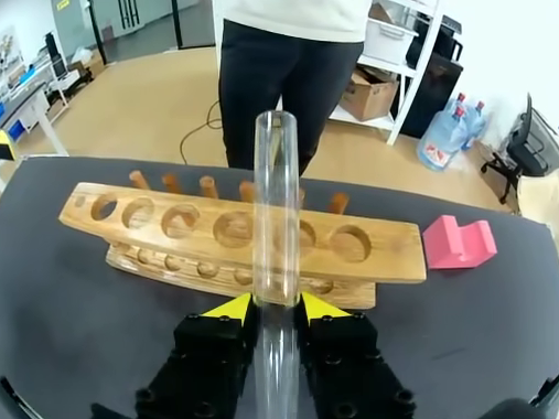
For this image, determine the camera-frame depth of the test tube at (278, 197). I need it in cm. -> 10
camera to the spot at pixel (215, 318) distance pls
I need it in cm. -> 8
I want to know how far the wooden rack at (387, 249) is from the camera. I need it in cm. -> 11
